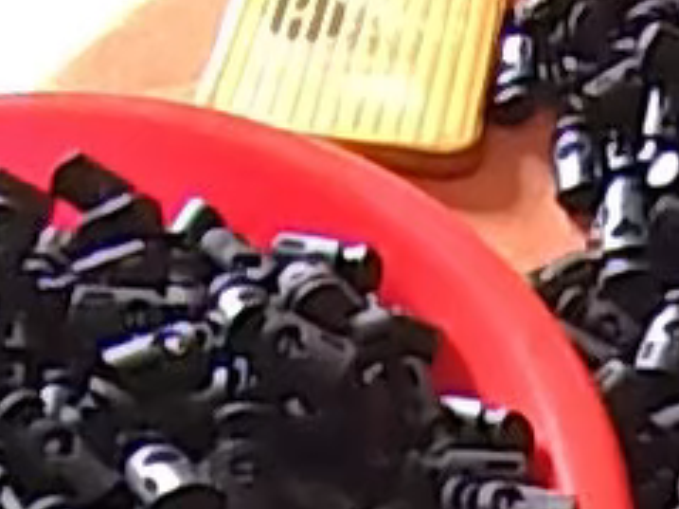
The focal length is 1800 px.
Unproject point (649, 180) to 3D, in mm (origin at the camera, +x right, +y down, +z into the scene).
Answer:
(78, -19, 450)

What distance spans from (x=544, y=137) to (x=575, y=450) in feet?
0.416

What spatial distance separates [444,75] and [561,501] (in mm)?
166

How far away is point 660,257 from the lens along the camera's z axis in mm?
427

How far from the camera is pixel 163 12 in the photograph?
0.521m

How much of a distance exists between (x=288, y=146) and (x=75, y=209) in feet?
0.180

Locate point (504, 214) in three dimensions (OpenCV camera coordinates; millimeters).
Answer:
(43, -10, 464)

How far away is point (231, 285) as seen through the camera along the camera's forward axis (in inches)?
16.26

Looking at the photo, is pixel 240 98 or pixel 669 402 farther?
pixel 240 98

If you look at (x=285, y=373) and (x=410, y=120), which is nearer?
(x=285, y=373)

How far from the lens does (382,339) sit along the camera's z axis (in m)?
0.389

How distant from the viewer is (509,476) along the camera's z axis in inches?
14.49

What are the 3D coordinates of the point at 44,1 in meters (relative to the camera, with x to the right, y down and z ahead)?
(-0.125, -0.108, 0.772)

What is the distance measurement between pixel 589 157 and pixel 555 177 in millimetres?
10

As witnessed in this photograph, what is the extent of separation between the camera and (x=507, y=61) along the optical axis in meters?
0.495

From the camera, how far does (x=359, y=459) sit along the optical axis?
373mm

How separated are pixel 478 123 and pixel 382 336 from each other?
0.109 meters

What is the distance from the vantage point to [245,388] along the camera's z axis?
0.379 metres

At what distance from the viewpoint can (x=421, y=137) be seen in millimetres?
475
